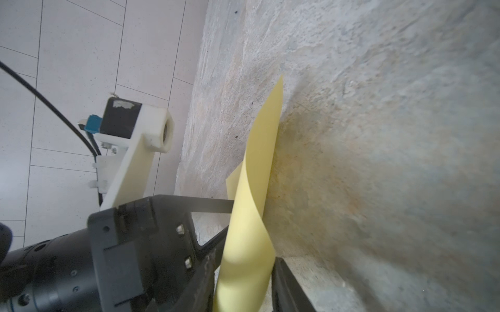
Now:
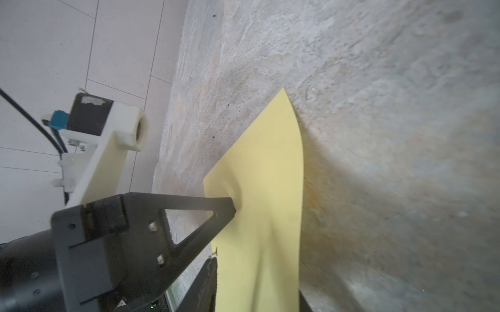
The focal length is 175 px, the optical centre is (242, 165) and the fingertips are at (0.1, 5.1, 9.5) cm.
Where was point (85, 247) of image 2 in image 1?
[118, 249]
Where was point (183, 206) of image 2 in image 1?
[209, 209]
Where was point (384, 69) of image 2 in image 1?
[450, 53]
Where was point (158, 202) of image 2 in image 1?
[185, 205]
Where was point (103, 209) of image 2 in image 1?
[134, 212]
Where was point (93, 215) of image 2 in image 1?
[125, 218]
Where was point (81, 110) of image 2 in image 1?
[112, 114]
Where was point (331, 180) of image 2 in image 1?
[377, 184]
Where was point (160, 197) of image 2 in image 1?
[187, 200]
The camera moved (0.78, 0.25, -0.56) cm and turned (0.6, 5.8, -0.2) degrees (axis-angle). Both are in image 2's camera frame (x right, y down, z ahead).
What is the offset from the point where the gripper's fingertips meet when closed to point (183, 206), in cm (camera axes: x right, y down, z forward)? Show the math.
Same point in image 1: (209, 209)
Lens distortion: small
Corrected for the turn = (209, 209) rotated by (-0.6, -5.8, 0.2) degrees = (190, 212)
Disparity in x = 190 - 183 = 7 px, too small to triangulate
Depth: about 14.0 cm
Right of the camera: about -4.7 cm
Down from the camera: about 3.1 cm
From the fingertips = (right, down, depth) - fingertips = (-4.7, 3.1, 14.0) - (0.1, 5.1, 9.5) = (-4.8, -2.0, 4.5) cm
Would the fingertips close on that exact spot? no
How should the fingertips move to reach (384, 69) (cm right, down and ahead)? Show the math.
Same point in image 1: (450, 53)
Lens distortion: small
Corrected for the turn = (450, 53) rotated by (-0.6, -5.8, 0.2) degrees = (411, 68)
Disparity in x = 411 - 384 = 27 px
Pixels from centre = 411 - 242 = 169 px
Depth = (focal length * move right - pixels from centre * move ahead) / disparity = (175 * 0.78 - 169 * (-0.56)) / 27 = (136.5 - (-94.64)) / 27 = 231.14 / 27 = 8.6 cm
Right of the camera: about 7.0 cm
Down from the camera: about -4.4 cm
From the fingertips = (right, down, depth) - fingertips = (7.0, -4.4, 8.6) - (0.1, 5.1, 9.5) = (6.9, -9.5, -0.9) cm
Would the fingertips close on that exact spot? no
